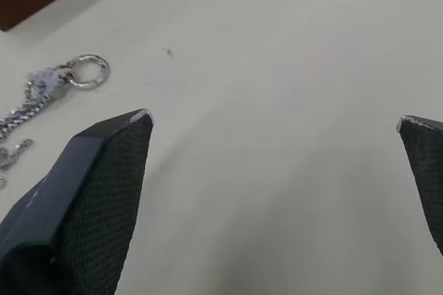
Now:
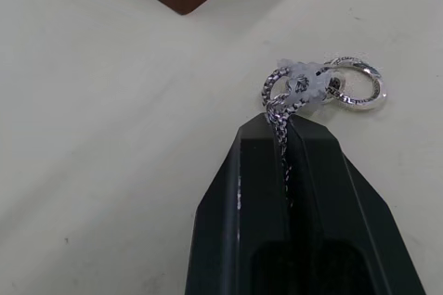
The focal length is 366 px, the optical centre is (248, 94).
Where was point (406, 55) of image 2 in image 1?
[135, 52]
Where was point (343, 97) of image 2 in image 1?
[73, 84]
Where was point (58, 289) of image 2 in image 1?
out of view
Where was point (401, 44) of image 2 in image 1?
[136, 44]
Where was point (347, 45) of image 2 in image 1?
[99, 47]
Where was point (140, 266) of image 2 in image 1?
out of view
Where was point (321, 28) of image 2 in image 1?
[90, 36]
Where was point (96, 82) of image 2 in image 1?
out of view
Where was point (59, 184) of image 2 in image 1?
out of view
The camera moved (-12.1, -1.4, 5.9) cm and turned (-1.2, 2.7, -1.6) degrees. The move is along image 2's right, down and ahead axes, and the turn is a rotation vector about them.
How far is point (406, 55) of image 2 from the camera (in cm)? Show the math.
In image 1: (135, 52)
Lens distortion: small
Corrected for the turn = (135, 52) rotated by (1.2, -2.7, 1.6) degrees = (117, 40)
Shift in x = 117 - 406 = -289 px
Pixels from centre = 117 - 248 = -131 px
Depth = (focal length * move right - pixels from centre * move ahead) / shift = (366 * (-12.1) - (-131) * 5.9) / (-289) = (-4428.6 - (-772.9)) / (-289) = -3655.7 / (-289) = 12.6 cm
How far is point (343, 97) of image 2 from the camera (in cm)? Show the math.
In image 1: (73, 84)
Lens distortion: small
Corrected for the turn = (73, 84) rotated by (1.2, -2.7, 1.6) degrees = (52, 71)
Shift in x = 52 - 343 = -291 px
Pixels from centre = 52 - 248 = -196 px
Depth = (focal length * move right - pixels from centre * move ahead) / shift = (366 * (-12.1) - (-196) * 5.9) / (-291) = (-4428.6 - (-1156.4)) / (-291) = -3272.2 / (-291) = 11.2 cm
